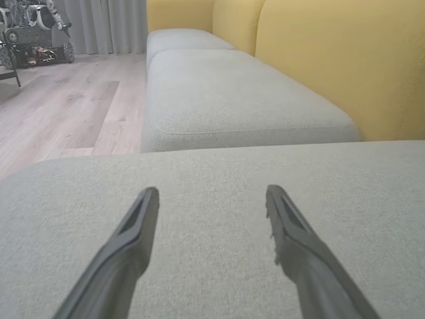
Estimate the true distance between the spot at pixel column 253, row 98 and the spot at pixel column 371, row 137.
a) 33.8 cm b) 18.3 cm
a)
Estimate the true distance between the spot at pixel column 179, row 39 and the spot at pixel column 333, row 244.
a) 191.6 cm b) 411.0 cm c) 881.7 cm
a)
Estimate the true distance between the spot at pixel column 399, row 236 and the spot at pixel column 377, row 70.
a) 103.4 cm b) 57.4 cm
b)
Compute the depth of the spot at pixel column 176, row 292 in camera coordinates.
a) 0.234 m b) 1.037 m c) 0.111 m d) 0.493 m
a)
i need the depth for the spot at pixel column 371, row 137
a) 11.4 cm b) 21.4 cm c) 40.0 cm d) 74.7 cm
d)
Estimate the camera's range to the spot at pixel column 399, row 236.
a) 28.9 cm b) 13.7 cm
a)
